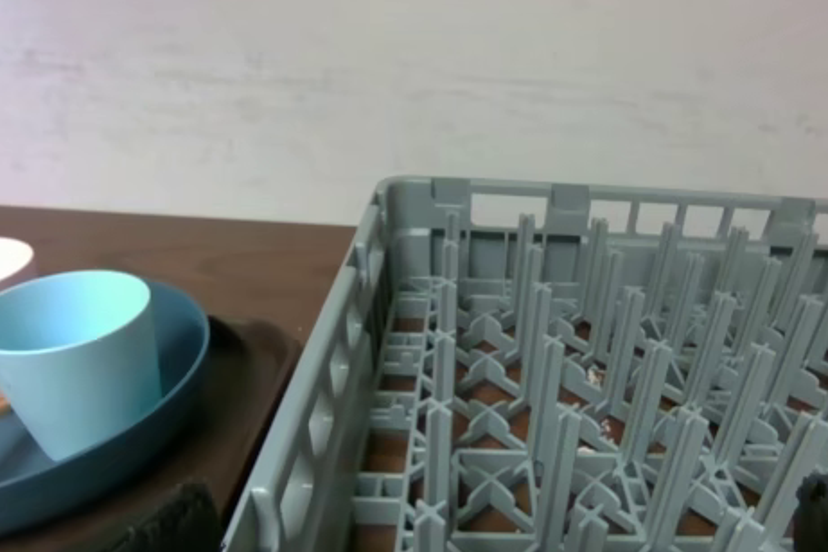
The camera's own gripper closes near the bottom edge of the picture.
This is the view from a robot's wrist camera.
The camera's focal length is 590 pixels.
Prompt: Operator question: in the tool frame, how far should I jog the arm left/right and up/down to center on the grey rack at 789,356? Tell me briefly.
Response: The gripper should go 0.149 metres right and 0.071 metres down.

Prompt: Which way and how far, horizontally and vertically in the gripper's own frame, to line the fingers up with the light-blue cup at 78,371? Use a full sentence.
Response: It's 0.192 metres left and 0.062 metres down in the gripper's frame.

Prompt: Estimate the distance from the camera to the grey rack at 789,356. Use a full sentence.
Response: In this image, the depth of the grey rack at 789,356 is roughly 0.296 metres.

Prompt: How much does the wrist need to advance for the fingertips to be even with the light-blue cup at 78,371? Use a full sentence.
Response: Counting only the direction the gripper points, the light-blue cup at 78,371 is ahead of the jaw tips by 0.157 metres.

